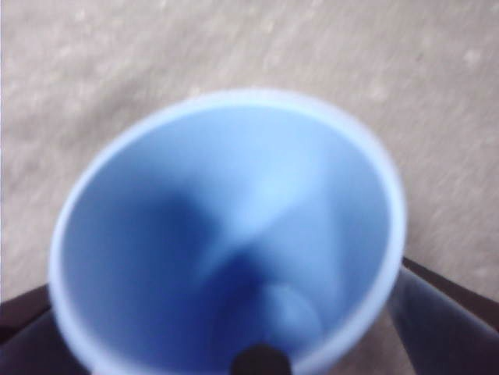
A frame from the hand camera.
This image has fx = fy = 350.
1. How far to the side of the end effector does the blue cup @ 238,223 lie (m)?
0.007 left
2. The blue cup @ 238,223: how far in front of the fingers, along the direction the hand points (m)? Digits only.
0.012
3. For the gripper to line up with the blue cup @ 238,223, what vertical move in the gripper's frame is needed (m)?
0.007 up
